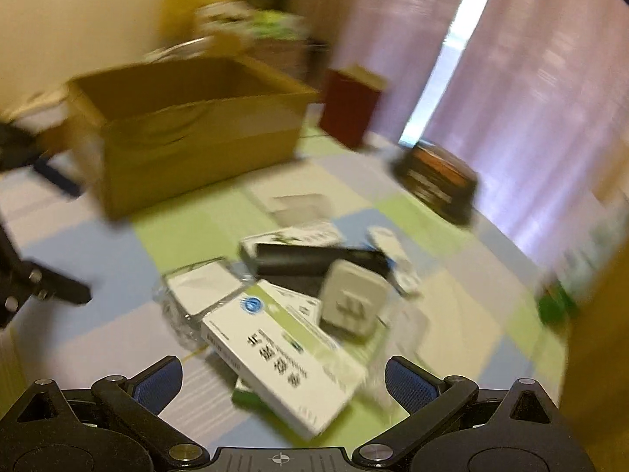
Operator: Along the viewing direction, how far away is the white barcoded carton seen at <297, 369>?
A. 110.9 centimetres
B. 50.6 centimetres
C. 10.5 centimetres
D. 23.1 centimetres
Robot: D
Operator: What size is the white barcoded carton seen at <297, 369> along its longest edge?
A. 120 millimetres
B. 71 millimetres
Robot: A
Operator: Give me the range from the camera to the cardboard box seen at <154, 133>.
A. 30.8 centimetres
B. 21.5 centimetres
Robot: A
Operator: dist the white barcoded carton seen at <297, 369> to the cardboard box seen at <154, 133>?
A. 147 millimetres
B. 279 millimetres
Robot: B
